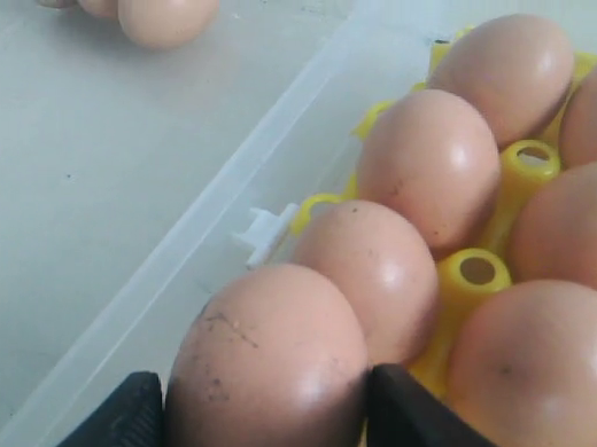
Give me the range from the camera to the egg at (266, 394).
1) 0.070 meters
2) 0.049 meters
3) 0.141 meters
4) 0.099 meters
4
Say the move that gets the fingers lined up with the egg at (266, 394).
right 0.000 meters, up 0.015 meters
